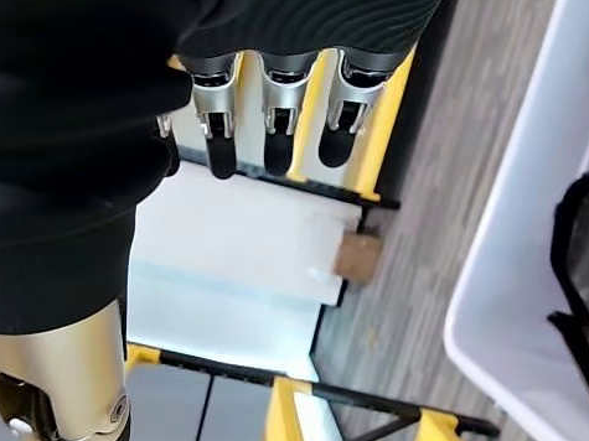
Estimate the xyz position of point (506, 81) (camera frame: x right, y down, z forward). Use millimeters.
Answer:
(545, -358, 1086)

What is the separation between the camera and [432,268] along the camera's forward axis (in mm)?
1213

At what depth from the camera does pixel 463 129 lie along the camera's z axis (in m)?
1.23

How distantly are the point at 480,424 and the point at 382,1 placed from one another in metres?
1.00

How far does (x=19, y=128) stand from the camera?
4.6cm

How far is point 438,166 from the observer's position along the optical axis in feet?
4.29

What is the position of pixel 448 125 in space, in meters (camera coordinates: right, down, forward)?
(0.485, -0.299, 1.311)

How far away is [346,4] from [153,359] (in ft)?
2.57

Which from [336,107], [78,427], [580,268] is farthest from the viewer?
[580,268]

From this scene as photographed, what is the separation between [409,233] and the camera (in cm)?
138.9

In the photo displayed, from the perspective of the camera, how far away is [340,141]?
0.574ft

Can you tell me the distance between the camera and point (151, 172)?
2.52 inches

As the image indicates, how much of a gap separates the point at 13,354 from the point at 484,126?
4.067 feet

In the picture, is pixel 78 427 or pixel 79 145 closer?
pixel 79 145

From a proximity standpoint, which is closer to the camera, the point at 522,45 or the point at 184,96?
the point at 184,96

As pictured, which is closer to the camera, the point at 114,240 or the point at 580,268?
the point at 114,240

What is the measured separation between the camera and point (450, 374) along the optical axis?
1032mm

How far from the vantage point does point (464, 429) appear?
87.0cm

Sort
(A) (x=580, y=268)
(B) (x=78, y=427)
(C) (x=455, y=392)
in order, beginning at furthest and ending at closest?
(C) (x=455, y=392) → (A) (x=580, y=268) → (B) (x=78, y=427)

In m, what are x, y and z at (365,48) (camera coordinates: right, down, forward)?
(0.016, -0.040, 0.095)

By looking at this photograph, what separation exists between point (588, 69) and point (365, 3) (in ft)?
1.33

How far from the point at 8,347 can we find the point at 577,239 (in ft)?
1.40
